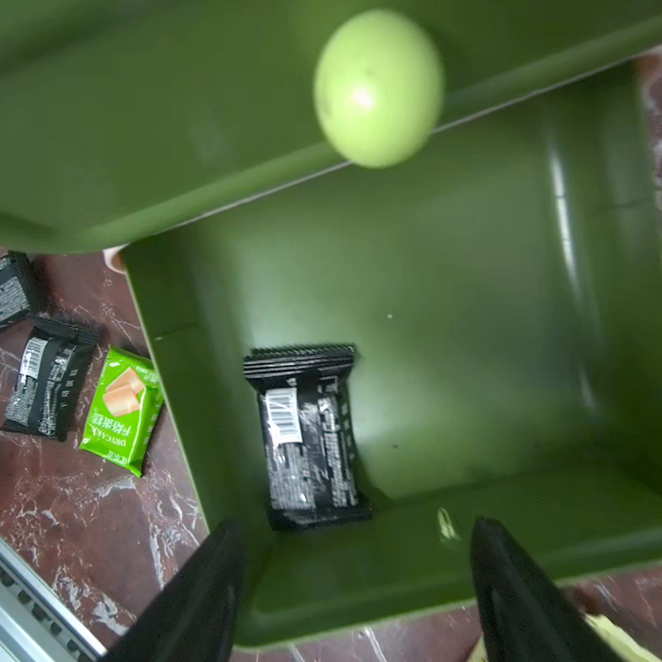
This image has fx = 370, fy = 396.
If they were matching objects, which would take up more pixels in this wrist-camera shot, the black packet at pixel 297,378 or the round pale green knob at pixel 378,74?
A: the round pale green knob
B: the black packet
A
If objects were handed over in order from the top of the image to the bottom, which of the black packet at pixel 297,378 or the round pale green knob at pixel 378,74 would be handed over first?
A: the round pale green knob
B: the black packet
A
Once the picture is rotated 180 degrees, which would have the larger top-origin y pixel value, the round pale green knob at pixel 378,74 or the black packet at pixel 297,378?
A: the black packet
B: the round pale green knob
B
